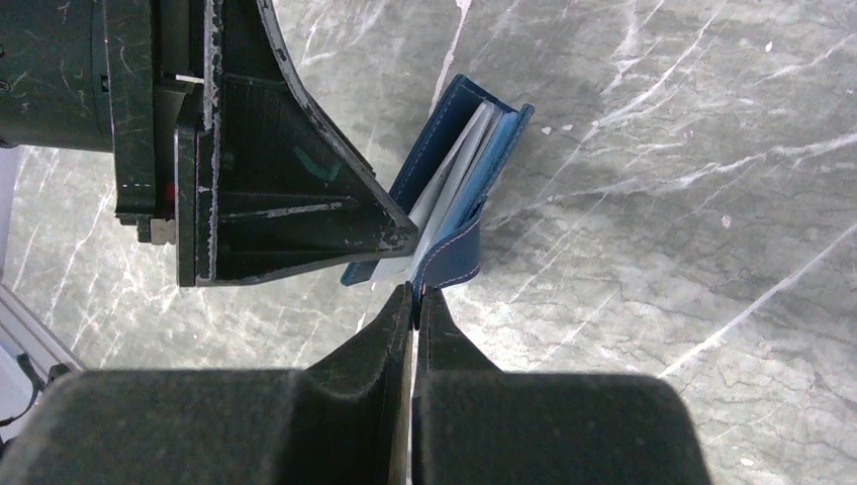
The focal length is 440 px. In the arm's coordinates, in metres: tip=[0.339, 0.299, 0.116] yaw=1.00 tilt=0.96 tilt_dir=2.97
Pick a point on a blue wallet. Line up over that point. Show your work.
Blue wallet: pixel (462, 98)
Spot straight below the gripper: (517, 273)
Error right in the picture ≈ -0.004 m
Error up in the picture ≈ 0.080 m
Picture right, in the arm's axes = (cos(yaw), sin(yaw)) = (cos(1.00), sin(1.00)) = (0.540, 0.841)
Picture up, in the arm's axes = (-sin(yaw), cos(yaw)) = (-0.841, 0.540)
Move = error right * picture right + error up * picture up = -0.004 * (0.540, 0.841) + 0.080 * (-0.841, 0.540) = (-0.069, 0.040) m
Target = tip + move = (0.339, 0.299) + (-0.069, 0.040) = (0.270, 0.339) m
Distance to move = sqrt((-0.069)^2 + 0.040^2) = 0.080 m
Lined up before the move (within 0.02 m)? 0.080 >= 0.02, so no
